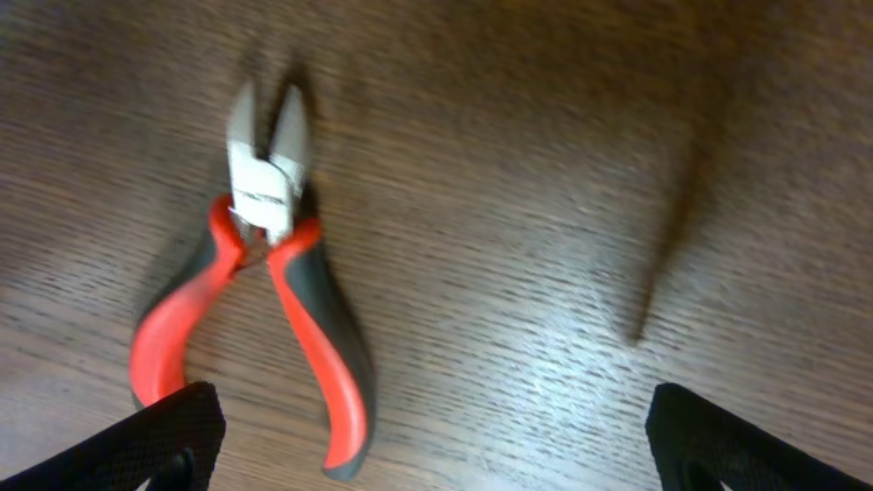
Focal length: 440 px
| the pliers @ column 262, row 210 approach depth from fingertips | 1.5 centimetres |
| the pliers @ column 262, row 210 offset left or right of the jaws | 3.5 centimetres left |
